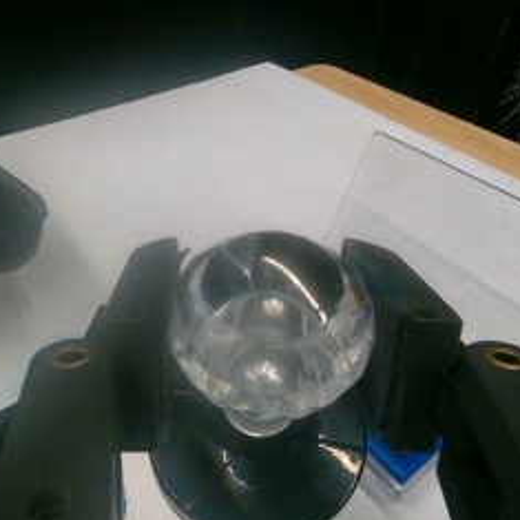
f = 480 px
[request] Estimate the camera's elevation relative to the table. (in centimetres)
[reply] 22.7cm.
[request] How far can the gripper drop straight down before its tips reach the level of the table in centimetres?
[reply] 14.6cm.
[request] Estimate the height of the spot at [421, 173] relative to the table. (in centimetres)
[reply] 8.1cm.
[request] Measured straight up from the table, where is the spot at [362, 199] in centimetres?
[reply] 5.4cm.
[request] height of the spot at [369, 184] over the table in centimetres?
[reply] 6.4cm.
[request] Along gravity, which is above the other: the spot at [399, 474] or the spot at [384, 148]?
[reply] The spot at [384, 148].
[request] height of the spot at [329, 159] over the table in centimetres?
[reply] 0.0cm.
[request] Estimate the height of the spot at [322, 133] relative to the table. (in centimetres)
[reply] 0.0cm.
